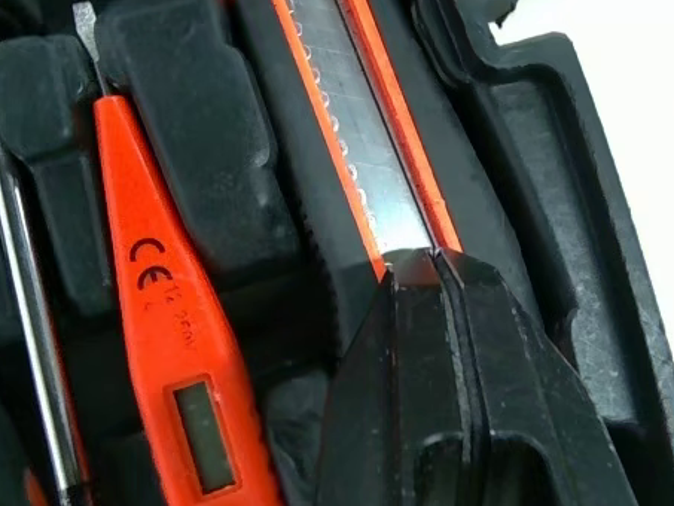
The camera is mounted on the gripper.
what depth is the point at [418, 31] at
Options: 0.106 m | 0.049 m | 0.010 m | 0.022 m
0.106 m
Estimate, in the real 3D scene, the distance from the point at [156, 378] to the point at [521, 325].
Options: 0.012 m | 0.026 m | 0.056 m
0.056 m
Quick one: the point at [167, 82] or the point at [521, 325], which is farther out from the camera?
Options: the point at [521, 325] | the point at [167, 82]
the point at [167, 82]
